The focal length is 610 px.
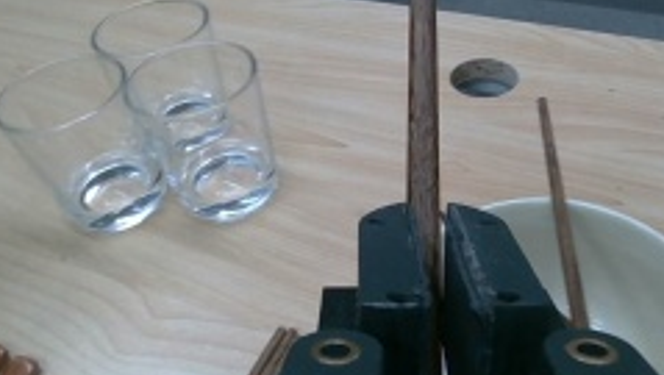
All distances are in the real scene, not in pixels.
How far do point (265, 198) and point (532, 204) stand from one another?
177 mm

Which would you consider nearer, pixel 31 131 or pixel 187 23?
pixel 31 131

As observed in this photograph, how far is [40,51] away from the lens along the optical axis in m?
0.563

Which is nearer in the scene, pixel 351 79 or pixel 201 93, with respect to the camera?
pixel 201 93

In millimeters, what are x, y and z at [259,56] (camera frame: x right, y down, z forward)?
(-58, -106, 505)

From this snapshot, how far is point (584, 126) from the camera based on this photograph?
387 mm

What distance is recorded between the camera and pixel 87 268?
36.2 centimetres

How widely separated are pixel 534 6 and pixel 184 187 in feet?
4.938

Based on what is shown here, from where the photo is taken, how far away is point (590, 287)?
0.259m

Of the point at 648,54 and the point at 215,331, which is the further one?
the point at 648,54

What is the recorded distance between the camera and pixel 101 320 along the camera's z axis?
332mm

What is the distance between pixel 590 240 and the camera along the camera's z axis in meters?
0.252

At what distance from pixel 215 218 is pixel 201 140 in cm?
6.1

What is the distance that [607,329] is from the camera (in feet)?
0.838

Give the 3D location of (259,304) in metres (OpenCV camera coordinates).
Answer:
(-0.038, 0.063, 0.324)

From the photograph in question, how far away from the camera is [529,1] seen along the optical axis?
165.4 cm

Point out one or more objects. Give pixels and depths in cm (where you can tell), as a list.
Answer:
- white bowl (648, 301): 24.0 cm
- dark wooden chopstick (423, 51)

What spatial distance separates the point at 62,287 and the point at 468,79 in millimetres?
305
